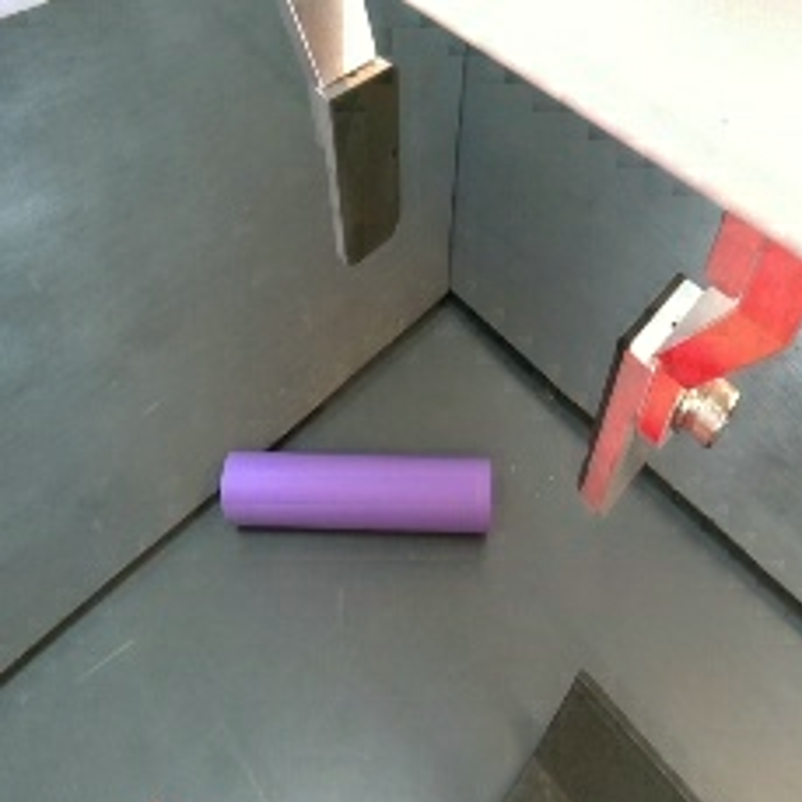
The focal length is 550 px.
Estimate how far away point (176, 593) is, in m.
0.305
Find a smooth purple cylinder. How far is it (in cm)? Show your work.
Location: (271, 492)
Edge pixels: (222, 489), (491, 496)
Size in the image = √((491 − 222)² + (496 − 489)²) = 269 px
Real size ≈ 14.9 cm
Distance = focal length × real size ÷ size in the image = 550 × 14.9 ÷ 269 = 30.5 cm
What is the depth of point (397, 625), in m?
0.298
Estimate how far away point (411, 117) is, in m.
0.384
